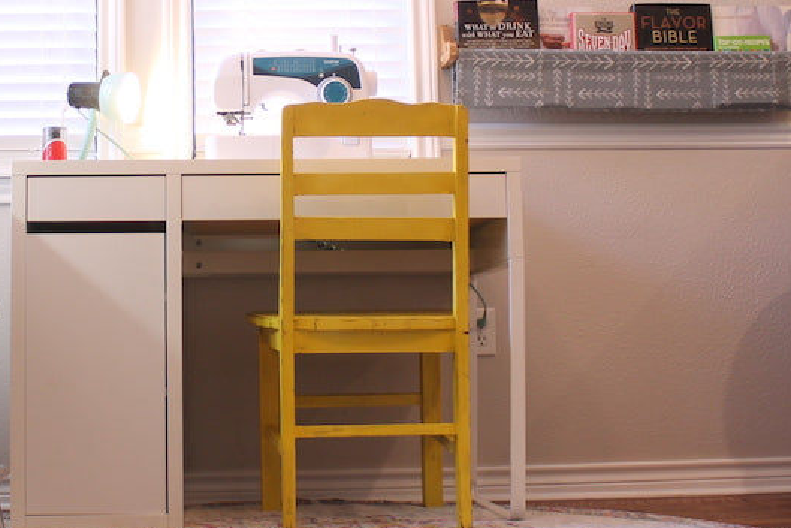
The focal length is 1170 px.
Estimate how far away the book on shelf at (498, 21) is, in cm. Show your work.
Edge pixels: (455, 24), (539, 24)
True size ≈ 23.7 cm
Size in pixels = 539 − 455 = 84 px
Distance = focal length × true size ÷ size in pixels = 1170 × 23.7 ÷ 84 = 330.1 cm
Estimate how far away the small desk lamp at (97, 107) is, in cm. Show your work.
Edge pixels: (125, 72), (125, 156)
True size ≈ 22.1 cm
Size in pixels = 156 − 72 = 84 px
Distance = focal length × true size ÷ size in pixels = 1170 × 22.1 ÷ 84 = 307.8 cm
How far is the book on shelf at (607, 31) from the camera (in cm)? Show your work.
Edge pixels: (568, 30), (635, 31)
True size ≈ 19.1 cm
Size in pixels = √((635 − 568)² + (31 − 30)²) = 67 px
Distance = focal length × true size ÷ size in pixels = 1170 × 19.1 ÷ 67 = 333.5 cm
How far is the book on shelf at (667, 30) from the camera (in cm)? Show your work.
Edge pixels: (635, 27), (713, 27)
True size ≈ 22.2 cm
Size in pixels = 713 − 635 = 78 px
Distance = focal length × true size ÷ size in pixels = 1170 × 22.2 ÷ 78 = 333.0 cm
